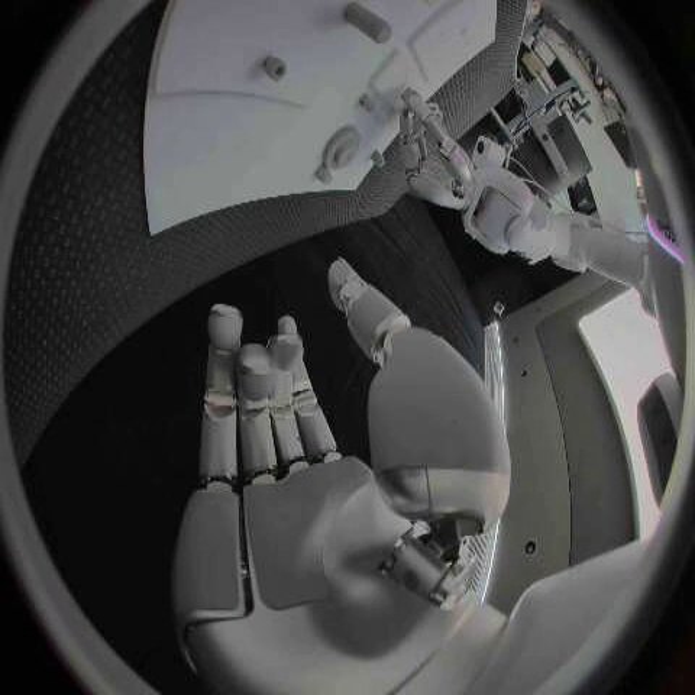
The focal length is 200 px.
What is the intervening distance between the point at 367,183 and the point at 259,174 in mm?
314

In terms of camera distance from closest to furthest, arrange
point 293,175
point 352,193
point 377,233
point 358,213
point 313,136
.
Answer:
point 313,136, point 293,175, point 352,193, point 358,213, point 377,233

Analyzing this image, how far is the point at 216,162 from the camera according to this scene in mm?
121

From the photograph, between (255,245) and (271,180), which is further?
(255,245)

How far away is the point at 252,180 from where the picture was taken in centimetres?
17.4

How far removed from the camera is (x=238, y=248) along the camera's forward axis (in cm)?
25.8

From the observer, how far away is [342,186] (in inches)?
13.13

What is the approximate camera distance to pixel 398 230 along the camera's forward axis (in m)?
1.733

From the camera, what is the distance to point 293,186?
0.235 meters

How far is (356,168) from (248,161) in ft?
0.775

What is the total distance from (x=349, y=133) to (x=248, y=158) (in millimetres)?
140

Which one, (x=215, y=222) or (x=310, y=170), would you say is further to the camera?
(x=310, y=170)

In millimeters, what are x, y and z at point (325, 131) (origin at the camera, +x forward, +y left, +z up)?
(181, 22, 212)

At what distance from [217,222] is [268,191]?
7.2cm

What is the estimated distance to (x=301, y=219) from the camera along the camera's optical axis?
0.339m

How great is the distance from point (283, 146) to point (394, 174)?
42.1 cm

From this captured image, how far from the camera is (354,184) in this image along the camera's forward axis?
0.357 m

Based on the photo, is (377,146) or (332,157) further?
(377,146)

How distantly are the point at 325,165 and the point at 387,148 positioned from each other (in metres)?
0.183

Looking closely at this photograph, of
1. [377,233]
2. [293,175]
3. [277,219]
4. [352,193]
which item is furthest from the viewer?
[377,233]

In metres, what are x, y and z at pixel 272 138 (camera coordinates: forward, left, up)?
(0.144, 0.070, 0.168)

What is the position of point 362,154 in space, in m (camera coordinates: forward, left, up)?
(0.276, -0.035, 0.271)

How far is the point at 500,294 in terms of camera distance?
292.4 cm
